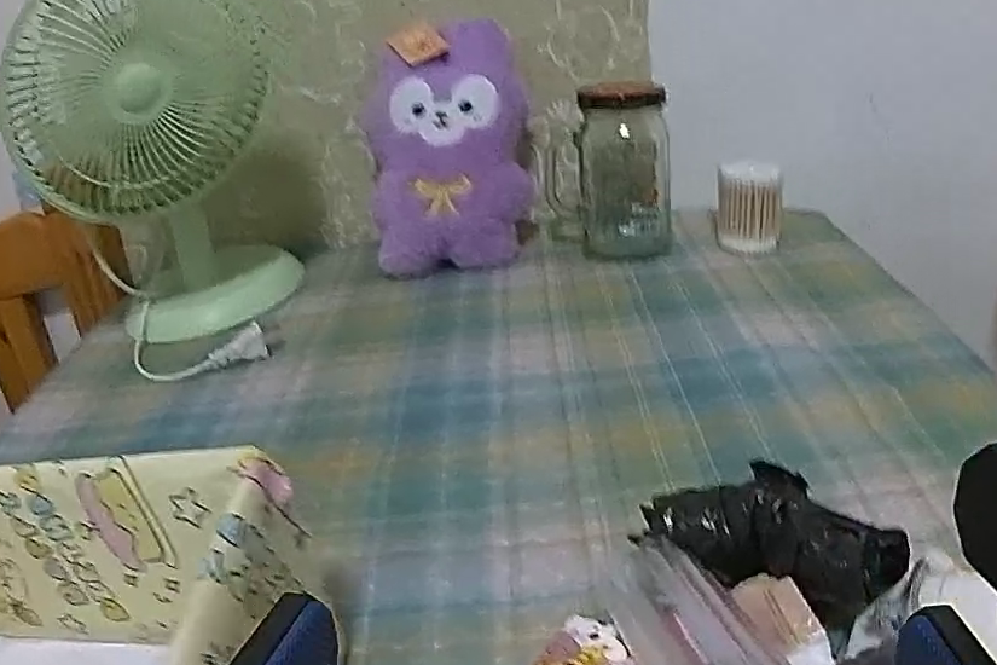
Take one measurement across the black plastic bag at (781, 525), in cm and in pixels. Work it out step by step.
Real size ≈ 4.0 cm
Edge pixels: (755, 575), (806, 481)
Size in pixels = √((806 - 755)² + (575 - 481)²) = 107 px
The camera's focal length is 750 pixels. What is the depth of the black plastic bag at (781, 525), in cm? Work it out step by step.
Depth = focal length × real size / size in pixels = 750 × 4.0 / 107 = 28.0 cm
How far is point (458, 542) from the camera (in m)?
0.325
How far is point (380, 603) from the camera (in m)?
0.291
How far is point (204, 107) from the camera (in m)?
0.434
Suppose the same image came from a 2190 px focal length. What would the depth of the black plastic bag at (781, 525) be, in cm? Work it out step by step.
Depth = focal length × real size / size in pixels = 2190 × 4.0 / 107 = 81.9 cm
